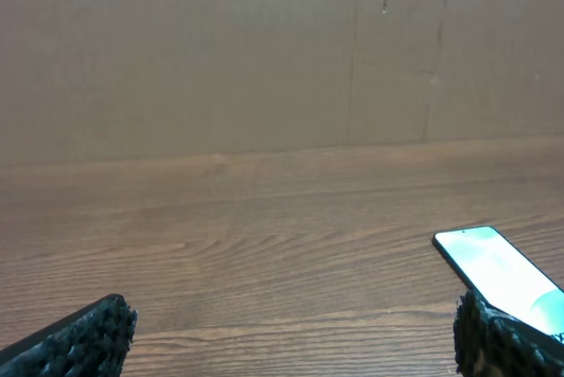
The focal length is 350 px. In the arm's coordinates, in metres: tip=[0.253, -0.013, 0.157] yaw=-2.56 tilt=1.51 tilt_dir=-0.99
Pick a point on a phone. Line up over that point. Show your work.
Phone: pixel (523, 285)
Spot straight below the gripper: below the picture
Gap right in the picture: about 0.207 m
Gap up in the picture: about 0.168 m
Picture right, in the arm's axes = (cos(yaw), sin(yaw)) = (cos(-2.56), sin(-2.56)) = (-0.836, -0.549)
Picture up, in the arm's axes = (-sin(yaw), cos(yaw)) = (0.549, -0.836)
Move = gap right * picture right + gap up * picture up = 0.207 * (-0.836, -0.549) + 0.168 * (0.549, -0.836) = (-0.081, -0.254) m
Target = tip + move = (0.253, -0.013) + (-0.081, -0.254) = (0.172, -0.267) m
Length of the move = sqrt((-0.081)^2 + (-0.254)^2) = 0.267 m
Lined up already (within 0.02 m)? 0.267 >= 0.02, so no
